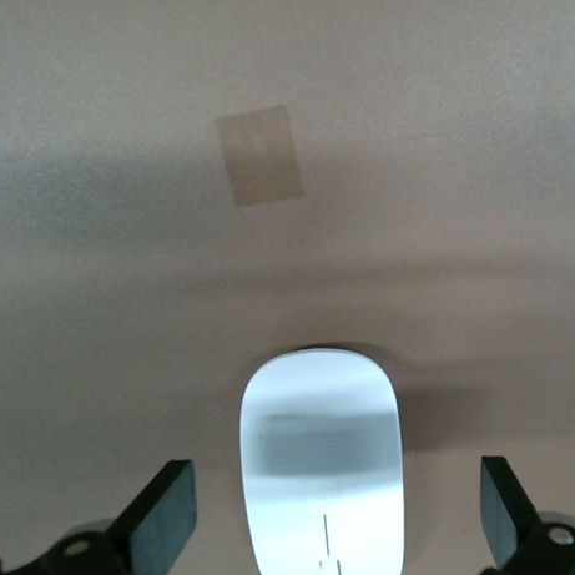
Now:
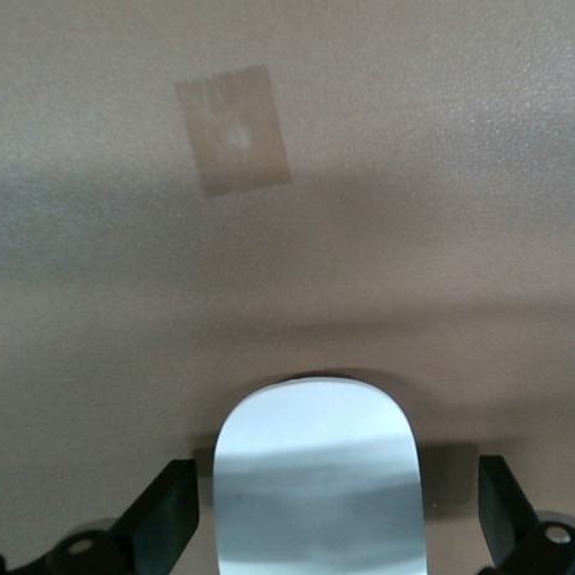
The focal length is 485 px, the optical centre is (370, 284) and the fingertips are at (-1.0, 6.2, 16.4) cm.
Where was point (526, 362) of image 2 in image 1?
[487, 330]
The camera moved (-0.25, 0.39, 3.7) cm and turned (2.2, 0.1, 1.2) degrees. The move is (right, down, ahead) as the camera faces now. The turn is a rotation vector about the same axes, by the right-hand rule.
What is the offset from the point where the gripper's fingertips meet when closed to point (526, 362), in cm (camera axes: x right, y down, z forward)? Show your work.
In image 1: (487, 330)
Lens distortion: small
Corrected for the turn = (487, 330) rotated by (-2.2, -0.1, -1.2) degrees = (488, 346)
Disparity in x = 488 - 526 = -38 px
Pixels from centre = 488 - 370 = 118 px
Depth = (focal length * move right - pixels from centre * move ahead) / disparity = (485 * (-0.25) - 118 * 3.7) / (-38) = (-121.25 - 436.6) / (-38) = -557.85 / (-38) = 14.7 cm
Right of the camera = (x - centre x) * depth / focal length = (526 - 370) * 14.7 / 485 = 4.7 cm
Down from the camera = (y - centre y) * depth / focal length = (362 - 284) * 14.7 / 485 = 2.4 cm
From the fingertips = (right, down, depth) - fingertips = (4.7, 2.4, 14.7) - (-1.0, 6.2, 16.4) = (5.7, -3.8, -1.7) cm
Between the fingers? no
